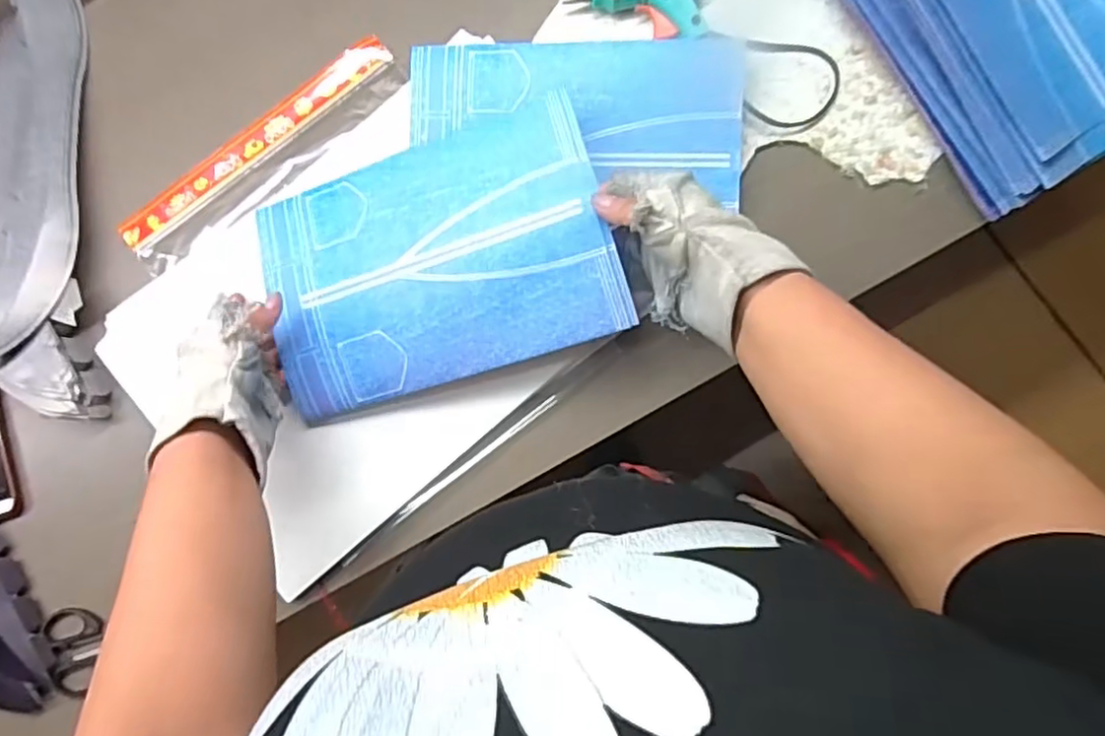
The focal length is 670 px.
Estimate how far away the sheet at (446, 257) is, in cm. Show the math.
Opposite edges: (275, 331), (608, 228)
True size ≈ 28.3 cm
Size in pixels = √((608 - 275)² + (331 - 228)²) = 349 px
Depth = focal length × true size / size in pixels = 670 × 28.3 / 349 = 54.3 cm
